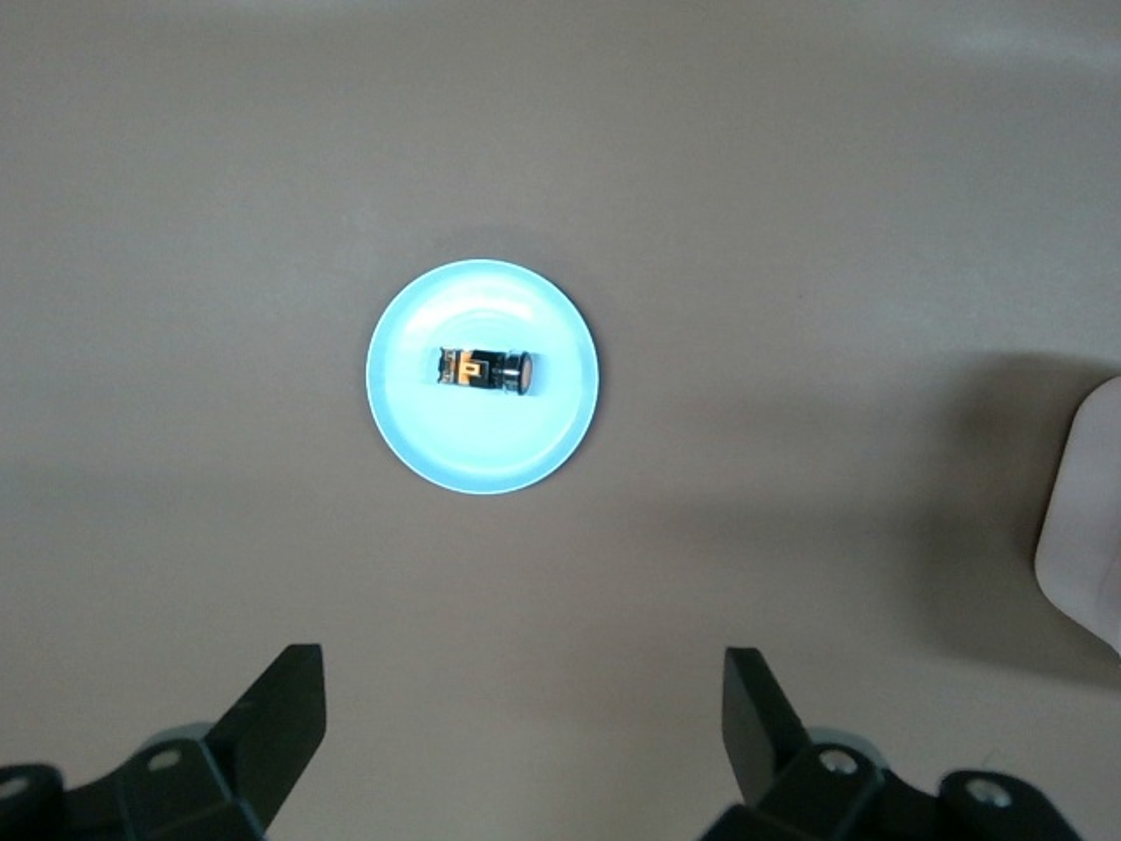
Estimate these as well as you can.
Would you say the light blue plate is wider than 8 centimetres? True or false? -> True
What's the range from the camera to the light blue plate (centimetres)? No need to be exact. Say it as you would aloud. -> Fifty-six centimetres
